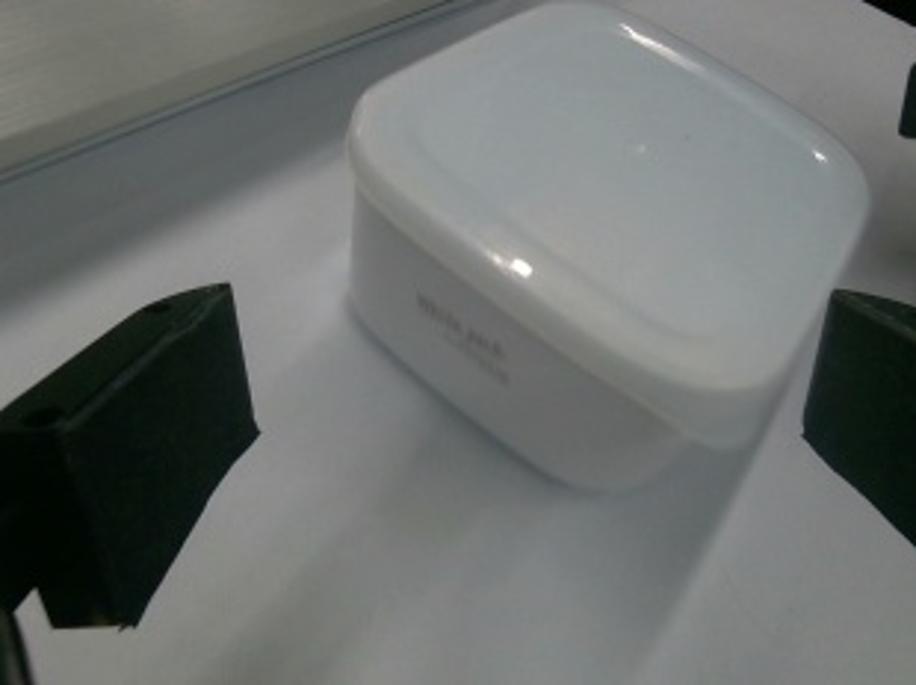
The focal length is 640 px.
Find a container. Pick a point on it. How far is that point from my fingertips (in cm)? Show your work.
Where the fingertips would meet: at (542, 342), depth ≈ 11.2 cm
Container: at (613, 211), depth ≈ 14.2 cm
Forward = object depth - fingertip depth = 14.2 - 11.2 = 3.0 cm
Right of the fingertips ≈ 1.9 cm
Down from the fingertips ≈ -2.9 cm
Straight-line distance = √(forward² + right² + down²) = √(3.0² + 1.9² + (-2.9)²) = 4.6 cm
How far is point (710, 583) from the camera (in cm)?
16.7
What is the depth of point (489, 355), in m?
0.150
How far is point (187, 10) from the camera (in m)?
0.235
